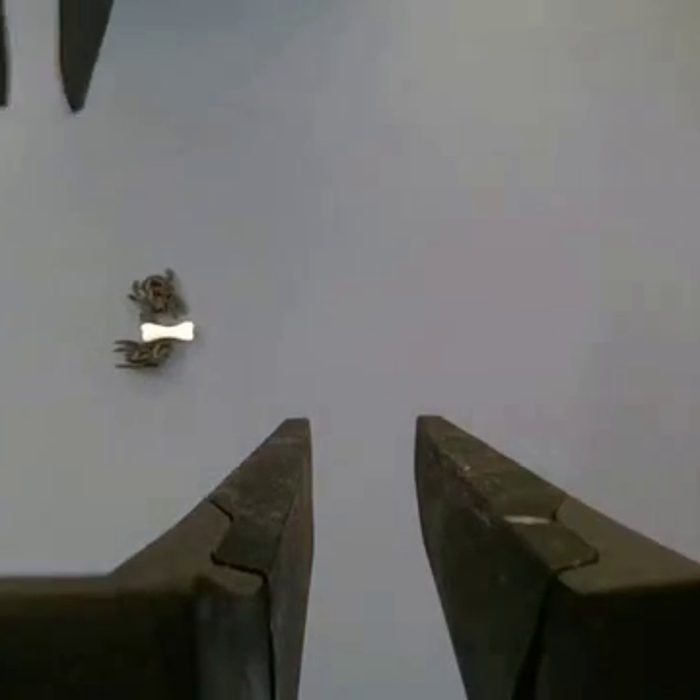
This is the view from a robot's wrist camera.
Quick check: fingertips to the small dark spider at (148, 356), along the approach axis, how far?
1) 186 millimeters
2) 47 millimeters
3) 94 millimeters
4) 372 millimeters

1

What's the horizontal offset of the small dark spider at (148, 356) from the tool tip in this view?
1) 84 millimeters right
2) 84 millimeters left

2

